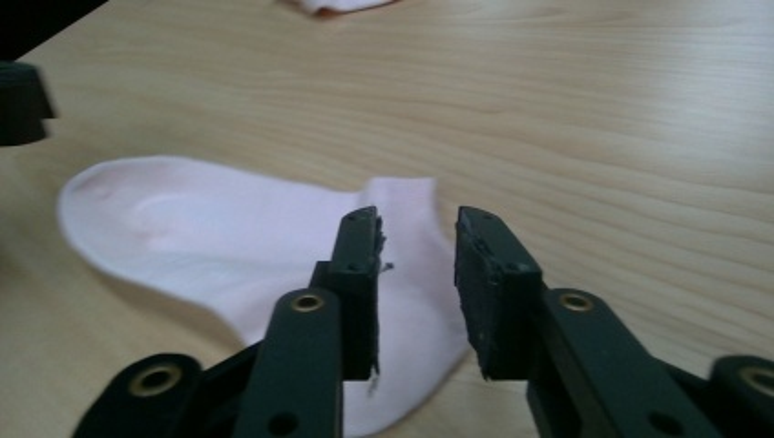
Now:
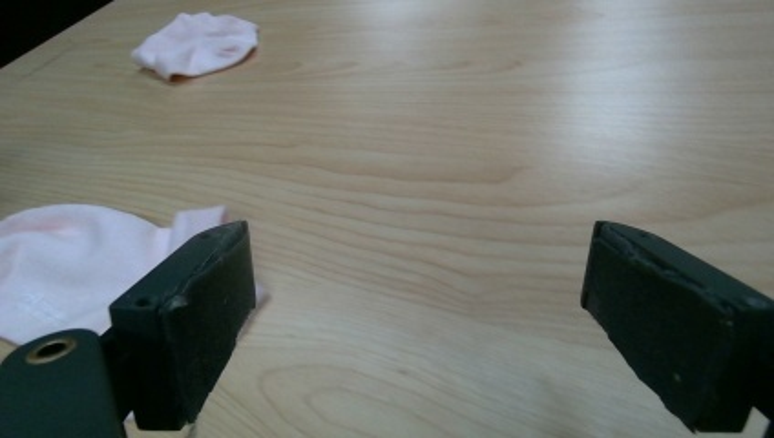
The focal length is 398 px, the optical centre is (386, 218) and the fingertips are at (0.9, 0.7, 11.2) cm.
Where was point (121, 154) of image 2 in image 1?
[269, 97]
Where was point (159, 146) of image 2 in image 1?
[315, 93]
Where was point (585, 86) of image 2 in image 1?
out of view
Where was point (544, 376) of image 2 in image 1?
out of view
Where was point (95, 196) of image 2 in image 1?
[248, 146]
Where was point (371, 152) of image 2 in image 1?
[614, 134]
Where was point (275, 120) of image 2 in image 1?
[462, 76]
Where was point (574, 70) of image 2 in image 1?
out of view
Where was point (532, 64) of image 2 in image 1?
out of view
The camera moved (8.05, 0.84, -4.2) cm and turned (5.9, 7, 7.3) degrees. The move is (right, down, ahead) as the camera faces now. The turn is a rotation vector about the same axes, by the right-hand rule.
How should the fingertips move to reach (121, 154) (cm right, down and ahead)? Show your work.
In image 1: (269, 97)
Lens distortion: small
Corrected for the turn = (269, 97) rotated by (-5.9, -7, -7.3) degrees = (205, 155)
Shift in x = 205 − 121 = 84 px
Pixels from centre = 205 − 386 = -181 px
Depth = (focal length × move right − pixels from centre × move ahead) ÷ shift = (398 × 8.05 − (-181) × (-4.2)) ÷ 84 = (3203.9 − 760.2) ÷ 84 = 2443.7 ÷ 84 = 29.1 cm
Right of the camera ≈ -19.6 cm
Down from the camera ≈ -4.7 cm
From the fingertips = (right, down, depth) − fingertips = (-19.6, -4.7, 29.1) − (0.9, 0.7, 11.2) = (-20.5, -5.4, 17.9) cm
Between the fingers? no
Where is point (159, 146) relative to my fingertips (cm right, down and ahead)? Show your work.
In image 1: (315, 93)
Lens distortion: small
Corrected for the turn = (315, 93) rotated by (-5.9, -7, -7.3) degrees = (253, 147)
Shift in x = 253 − 159 = 94 px
Pixels from centre = 253 − 386 = -133 px
Depth = (focal length × move right − pixels from centre × move ahead) ÷ shift = (398 × 8.05 − (-133) × (-4.2)) ÷ 94 = (3203.9 − 558.6) ÷ 94 = 2645.3 ÷ 94 = 28.1 cm
Right of the camera = (x − centre x) × depth ÷ focal length = (159 − 386) × 28.1 ÷ 398 = -16.0 cm
Down from the camera = (y − centre y) × depth ÷ focal length = (146 − 218) × 28.1 ÷ 398 = -5.1 cm
From the fingertips = (right, down, depth) − fingertips = (-16.0, -5.1, 28.1) − (0.9, 0.7, 11.2) = (-16.9, -5.8, 16.9) cm
Between the fingers? no
